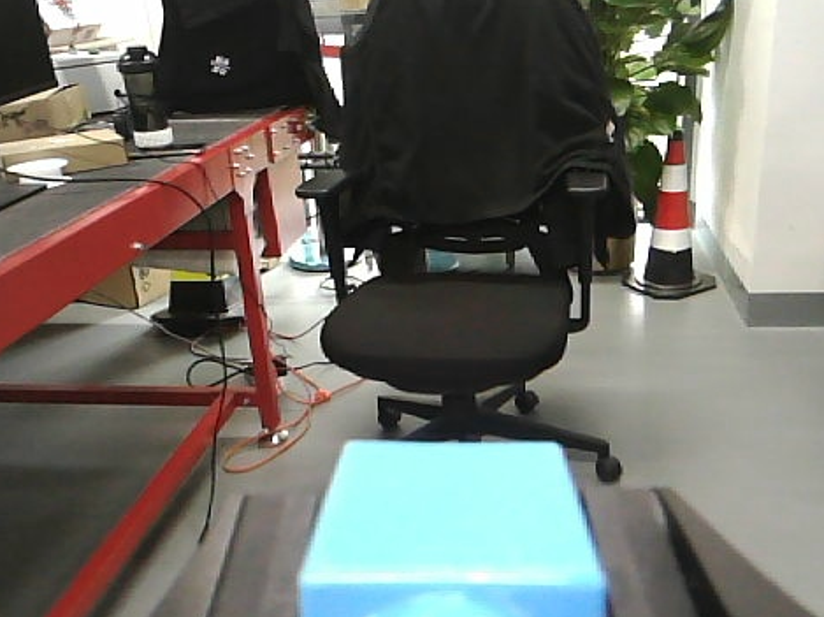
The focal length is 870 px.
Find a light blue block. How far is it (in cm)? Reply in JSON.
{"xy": [454, 566], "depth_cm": 8.1}
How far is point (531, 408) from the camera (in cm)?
222.5
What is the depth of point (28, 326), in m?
1.20
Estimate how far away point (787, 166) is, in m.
2.41
